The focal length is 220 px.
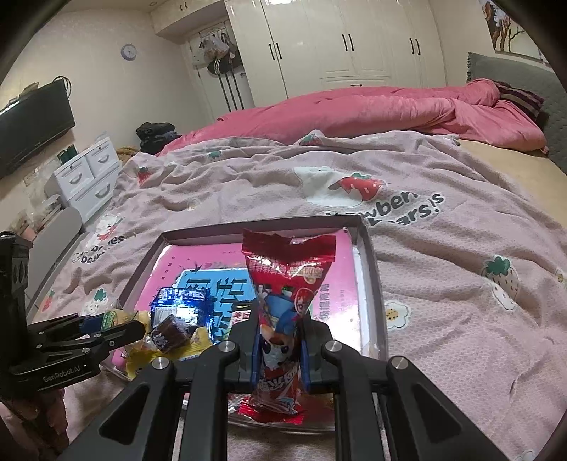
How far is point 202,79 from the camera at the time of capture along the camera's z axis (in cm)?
237.8

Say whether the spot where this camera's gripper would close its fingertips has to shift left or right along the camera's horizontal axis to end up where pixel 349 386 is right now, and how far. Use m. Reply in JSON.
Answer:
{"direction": "right", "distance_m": 0.021}

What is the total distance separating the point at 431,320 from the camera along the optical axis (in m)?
0.158

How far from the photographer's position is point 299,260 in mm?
81

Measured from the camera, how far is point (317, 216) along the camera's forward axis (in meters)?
0.265

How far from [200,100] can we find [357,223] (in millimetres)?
3516

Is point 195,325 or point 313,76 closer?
point 195,325

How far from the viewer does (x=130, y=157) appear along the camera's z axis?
4.295 feet

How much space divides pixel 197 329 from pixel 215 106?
3484 mm

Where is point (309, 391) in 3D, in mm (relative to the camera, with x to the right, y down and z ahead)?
(10, 52, 66)

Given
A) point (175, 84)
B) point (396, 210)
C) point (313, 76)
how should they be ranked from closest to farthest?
point (396, 210), point (313, 76), point (175, 84)

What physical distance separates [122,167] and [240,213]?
570mm

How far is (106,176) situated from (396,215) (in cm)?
166.1

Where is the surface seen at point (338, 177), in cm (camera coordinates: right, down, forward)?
(9.0, -11.0, 32.1)

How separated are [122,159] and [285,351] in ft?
5.993

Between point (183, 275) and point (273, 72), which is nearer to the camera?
point (183, 275)

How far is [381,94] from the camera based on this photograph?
92.0 centimetres

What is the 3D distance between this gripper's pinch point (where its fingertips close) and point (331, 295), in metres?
0.095

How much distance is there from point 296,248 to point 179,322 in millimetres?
148

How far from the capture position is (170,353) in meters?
0.163

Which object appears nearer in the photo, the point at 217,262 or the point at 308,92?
the point at 217,262

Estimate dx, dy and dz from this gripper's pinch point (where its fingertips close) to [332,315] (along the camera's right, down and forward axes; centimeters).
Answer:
(4.7, 2.7, 6.3)

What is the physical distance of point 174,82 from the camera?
80.15 inches

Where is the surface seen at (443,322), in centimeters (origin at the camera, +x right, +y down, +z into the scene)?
(15.1, 6.9, 15.3)

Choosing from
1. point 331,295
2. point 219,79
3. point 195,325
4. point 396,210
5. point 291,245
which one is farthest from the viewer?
point 219,79

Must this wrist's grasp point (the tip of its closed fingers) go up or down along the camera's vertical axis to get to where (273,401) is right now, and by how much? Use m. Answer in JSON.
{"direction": "down", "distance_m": 0.048}

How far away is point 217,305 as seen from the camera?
22.9cm
